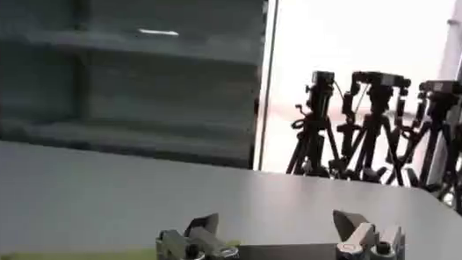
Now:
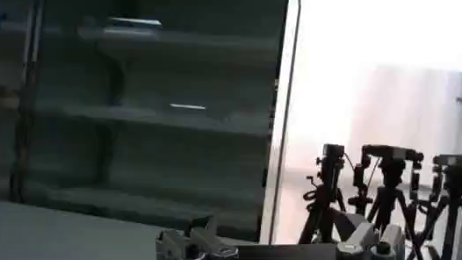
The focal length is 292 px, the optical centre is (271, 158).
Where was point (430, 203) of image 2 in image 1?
[413, 129]
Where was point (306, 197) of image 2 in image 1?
[294, 125]
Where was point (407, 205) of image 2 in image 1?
[392, 130]
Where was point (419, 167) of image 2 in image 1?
[405, 93]
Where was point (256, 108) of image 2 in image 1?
[238, 33]
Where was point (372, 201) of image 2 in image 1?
[359, 128]
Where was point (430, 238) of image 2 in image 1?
[409, 161]
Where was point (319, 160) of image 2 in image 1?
[308, 88]
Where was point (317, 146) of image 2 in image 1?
[306, 74]
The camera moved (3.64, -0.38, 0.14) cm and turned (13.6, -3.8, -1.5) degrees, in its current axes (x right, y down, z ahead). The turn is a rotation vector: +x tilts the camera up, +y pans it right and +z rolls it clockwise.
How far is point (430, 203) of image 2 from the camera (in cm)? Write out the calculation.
In image 1: (413, 129)
Lens distortion: small
With the camera's turn undone = (413, 129) rotated by (-13.6, 3.8, 1.5) degrees = (439, 203)
Disparity in x = 439 − 430 = 9 px, too small to triangulate
Estimated depth ≈ 133.2 cm
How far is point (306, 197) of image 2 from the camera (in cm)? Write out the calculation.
In image 1: (294, 125)
Lens distortion: small
With the camera's turn undone = (294, 125) rotated by (-13.6, 3.8, 1.5) degrees = (314, 196)
Disparity in x = 314 − 306 = 8 px, too small to triangulate
Estimated depth ≈ 139.0 cm
